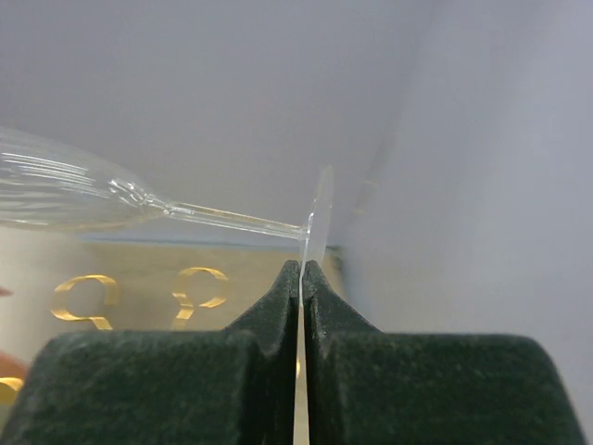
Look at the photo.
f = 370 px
1. Are the camera and the point at (258, 331) less than 14 centimetres apart? Answer in JSON.
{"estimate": true}
2. The point at (31, 326) and the point at (565, 54): distance in cm? No need to be exact. Answer in JSON.
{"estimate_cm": 61}
3. What's the length of the vector from the point at (258, 331) to the point at (182, 286) in cm? No need to be exact. Answer in JSON.
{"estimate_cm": 68}
4. Estimate the distance from the camera to the point at (249, 274). Use cm. No need to be exact. Answer in JSON.
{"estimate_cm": 76}
5. hey which is further back, the point at (565, 54) or the point at (331, 308)
Answer in JSON.
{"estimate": "point at (565, 54)"}
6. What's the depth of the point at (25, 412) in this frame in cm? No need to be exact. Answer in JSON.
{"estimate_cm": 3}
7. Okay, the point at (182, 286) versus the point at (31, 326): which one's closer to the camera? Answer in JSON.
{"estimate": "point at (31, 326)"}
